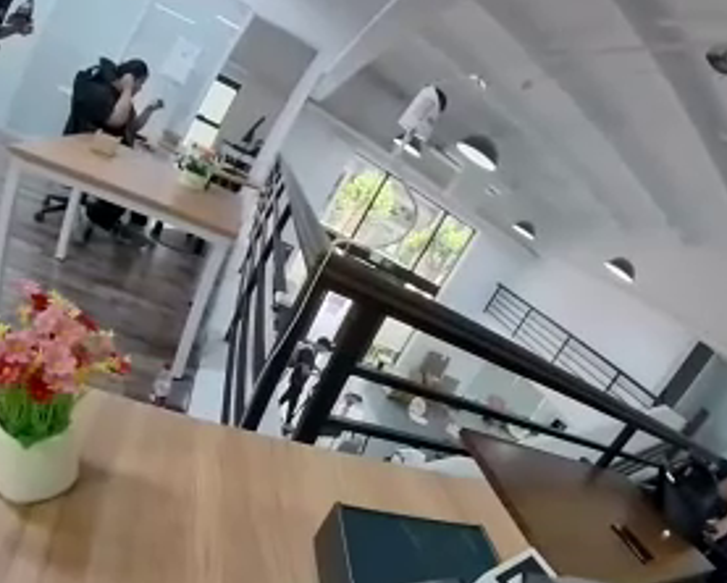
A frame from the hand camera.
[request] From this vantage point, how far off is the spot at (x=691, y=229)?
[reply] 4.299 m
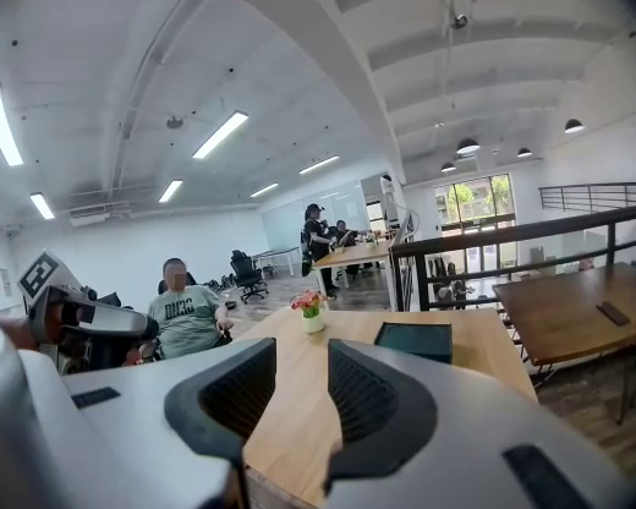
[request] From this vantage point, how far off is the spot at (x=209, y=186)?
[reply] 5.477 m
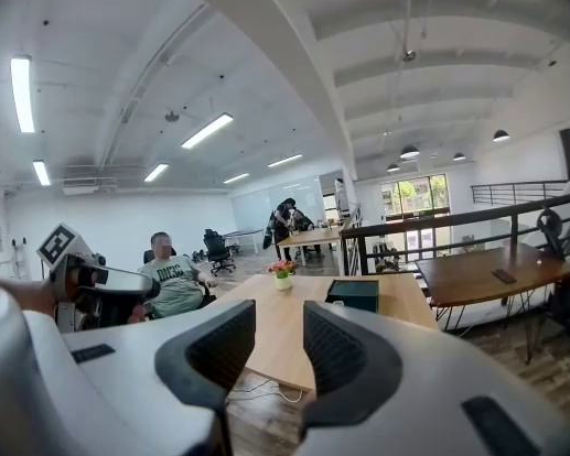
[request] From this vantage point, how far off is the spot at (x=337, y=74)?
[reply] 2.538 m
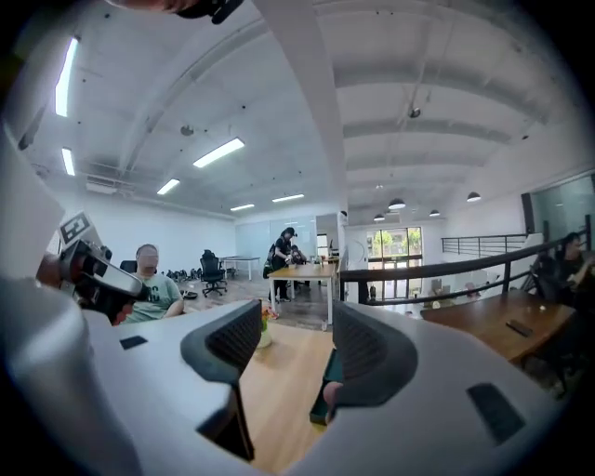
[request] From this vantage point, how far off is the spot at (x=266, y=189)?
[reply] 5.548 m
